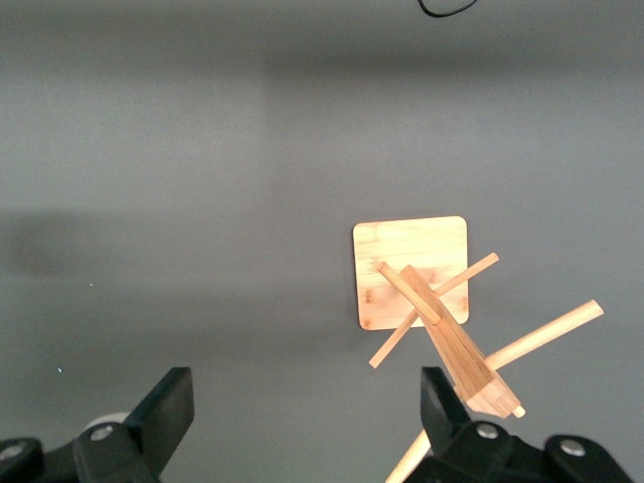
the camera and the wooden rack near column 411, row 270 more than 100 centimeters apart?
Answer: No
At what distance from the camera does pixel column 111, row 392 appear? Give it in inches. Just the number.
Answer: 25
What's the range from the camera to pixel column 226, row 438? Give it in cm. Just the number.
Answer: 63
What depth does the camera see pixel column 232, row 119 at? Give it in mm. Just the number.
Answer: 554
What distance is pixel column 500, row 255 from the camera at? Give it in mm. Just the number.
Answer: 569
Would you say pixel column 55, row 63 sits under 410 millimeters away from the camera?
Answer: No
